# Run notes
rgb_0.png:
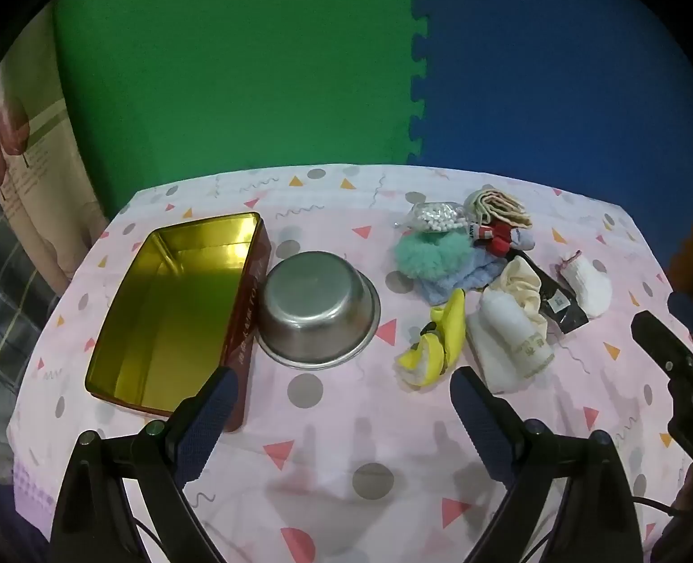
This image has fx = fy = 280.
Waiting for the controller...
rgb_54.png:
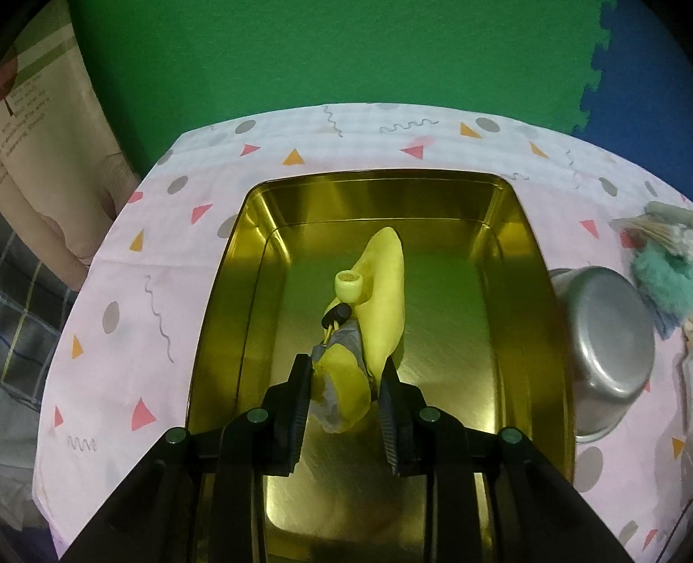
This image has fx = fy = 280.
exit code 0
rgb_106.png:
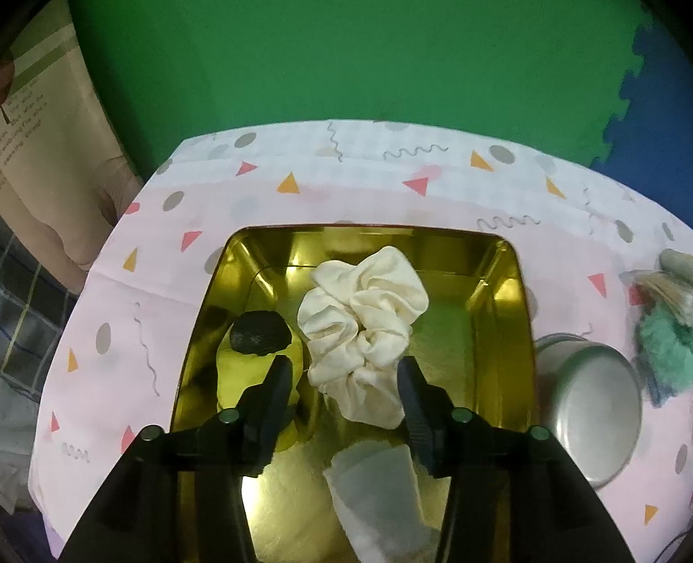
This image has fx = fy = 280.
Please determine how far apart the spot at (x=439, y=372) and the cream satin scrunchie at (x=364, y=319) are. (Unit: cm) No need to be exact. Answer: 6 centimeters
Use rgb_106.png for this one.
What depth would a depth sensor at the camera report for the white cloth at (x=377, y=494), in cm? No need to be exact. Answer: 9 centimeters
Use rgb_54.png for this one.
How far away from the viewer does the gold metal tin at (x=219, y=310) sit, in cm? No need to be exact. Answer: 14 centimeters
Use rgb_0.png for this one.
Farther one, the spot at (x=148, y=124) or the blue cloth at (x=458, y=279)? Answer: The spot at (x=148, y=124)
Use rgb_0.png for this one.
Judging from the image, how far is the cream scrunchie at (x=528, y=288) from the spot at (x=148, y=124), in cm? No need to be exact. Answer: 70 centimeters
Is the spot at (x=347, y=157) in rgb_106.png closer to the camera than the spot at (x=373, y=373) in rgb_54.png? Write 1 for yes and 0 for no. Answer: 0
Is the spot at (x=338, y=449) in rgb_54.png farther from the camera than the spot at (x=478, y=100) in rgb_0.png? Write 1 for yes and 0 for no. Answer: 0
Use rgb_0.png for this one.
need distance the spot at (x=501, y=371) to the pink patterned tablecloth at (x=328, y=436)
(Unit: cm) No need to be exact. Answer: 15 centimeters
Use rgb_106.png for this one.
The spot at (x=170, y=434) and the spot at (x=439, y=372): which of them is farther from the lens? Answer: The spot at (x=439, y=372)
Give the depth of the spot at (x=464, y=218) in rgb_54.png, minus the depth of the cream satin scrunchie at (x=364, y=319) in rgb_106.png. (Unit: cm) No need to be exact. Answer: 4 centimeters
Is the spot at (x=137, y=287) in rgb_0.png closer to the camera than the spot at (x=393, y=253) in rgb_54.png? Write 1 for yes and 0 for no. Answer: 0
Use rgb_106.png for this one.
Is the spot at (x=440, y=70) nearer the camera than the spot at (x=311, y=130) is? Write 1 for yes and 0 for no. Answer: 1
